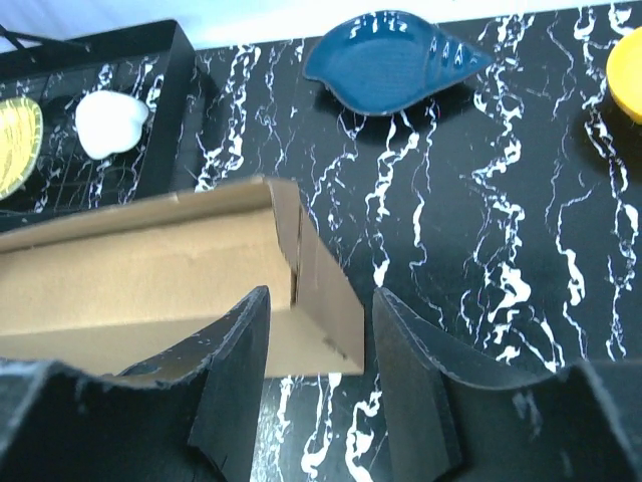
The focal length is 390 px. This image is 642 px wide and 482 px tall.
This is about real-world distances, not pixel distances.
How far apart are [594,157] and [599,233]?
0.085 meters

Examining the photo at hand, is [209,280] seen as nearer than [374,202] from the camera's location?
Yes

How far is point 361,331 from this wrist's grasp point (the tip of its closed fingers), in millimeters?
231

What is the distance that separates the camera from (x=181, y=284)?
215mm

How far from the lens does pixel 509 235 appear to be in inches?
15.14

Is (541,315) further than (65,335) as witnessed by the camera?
Yes

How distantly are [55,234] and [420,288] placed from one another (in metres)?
0.300

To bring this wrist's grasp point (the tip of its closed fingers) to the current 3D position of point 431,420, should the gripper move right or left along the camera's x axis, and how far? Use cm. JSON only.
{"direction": "right", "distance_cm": 2.1}

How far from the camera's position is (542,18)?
0.475 meters

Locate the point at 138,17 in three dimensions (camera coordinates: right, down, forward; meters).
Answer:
(-0.274, -0.335, 0.572)

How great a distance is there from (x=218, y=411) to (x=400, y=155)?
0.404 m

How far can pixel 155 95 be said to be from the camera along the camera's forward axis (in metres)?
0.566

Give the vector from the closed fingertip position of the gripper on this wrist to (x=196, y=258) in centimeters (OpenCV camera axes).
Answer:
(-7.0, -1.2, 6.8)

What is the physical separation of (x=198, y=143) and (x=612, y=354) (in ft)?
1.656

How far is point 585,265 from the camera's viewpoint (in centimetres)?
35.9

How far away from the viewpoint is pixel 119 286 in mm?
225

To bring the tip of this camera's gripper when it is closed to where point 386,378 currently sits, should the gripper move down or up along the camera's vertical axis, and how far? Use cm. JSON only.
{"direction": "down", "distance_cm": 2.1}

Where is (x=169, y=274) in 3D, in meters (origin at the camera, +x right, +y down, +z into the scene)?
(-0.087, 0.016, 0.219)

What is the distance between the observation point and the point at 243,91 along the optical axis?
53.4 cm

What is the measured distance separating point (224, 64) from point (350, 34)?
18.9cm

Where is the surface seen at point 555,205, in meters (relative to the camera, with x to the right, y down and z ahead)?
(0.228, -0.040, 0.386)

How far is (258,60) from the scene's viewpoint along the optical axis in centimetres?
55.1

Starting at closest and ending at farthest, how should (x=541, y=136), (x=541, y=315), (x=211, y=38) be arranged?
(x=541, y=315) < (x=541, y=136) < (x=211, y=38)

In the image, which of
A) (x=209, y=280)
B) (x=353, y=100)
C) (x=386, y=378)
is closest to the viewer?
(x=386, y=378)

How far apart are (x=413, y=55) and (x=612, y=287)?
33.5 centimetres

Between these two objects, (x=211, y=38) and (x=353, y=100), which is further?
(x=211, y=38)

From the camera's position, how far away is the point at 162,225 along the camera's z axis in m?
0.229
